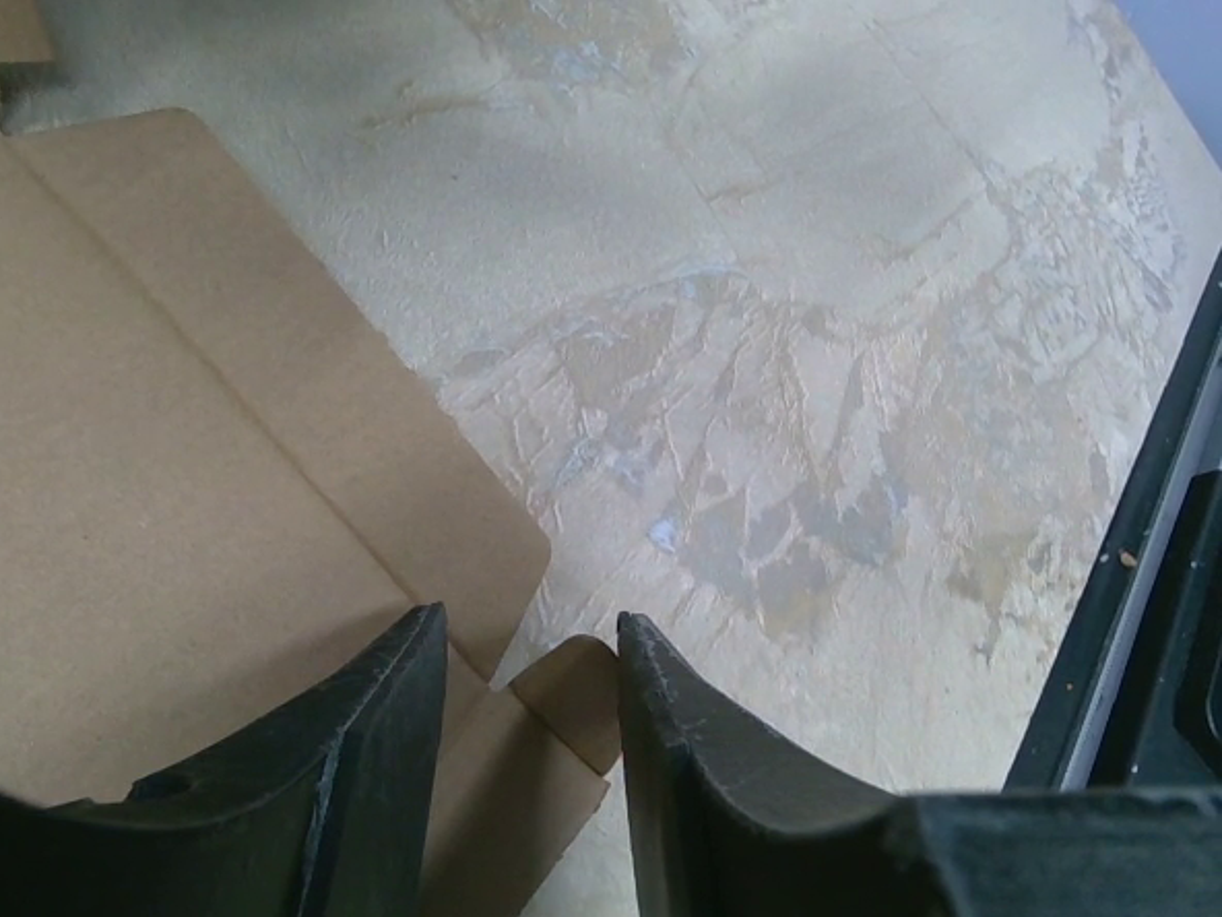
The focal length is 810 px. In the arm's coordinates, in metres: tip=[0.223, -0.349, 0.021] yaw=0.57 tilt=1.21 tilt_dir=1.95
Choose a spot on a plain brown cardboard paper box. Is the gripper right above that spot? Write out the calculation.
Plain brown cardboard paper box: at (182, 482)
Where the gripper would land: (501, 640)
Offset right in the image ≈ -0.061 m
Offset up in the image ≈ 0.021 m
Image right, in the arm's axes = (cos(yaw), sin(yaw)) = (cos(0.57), sin(0.57)) = (0.842, 0.540)
Image up, in the arm's axes = (-sin(yaw), cos(yaw)) = (-0.540, 0.842)
Move = offset right × image right + offset up × image up = -0.061 × (0.842, 0.540) + 0.021 × (-0.540, 0.842) = (-0.063, -0.015) m
New position = tip + move = (0.223, -0.349) + (-0.063, -0.015) = (0.160, -0.364) m
Length of the move = √((-0.063)² + (-0.015)²) = 0.065 m
Lined up (within 0.02 m)? 0.065 ≥ 0.02, so no
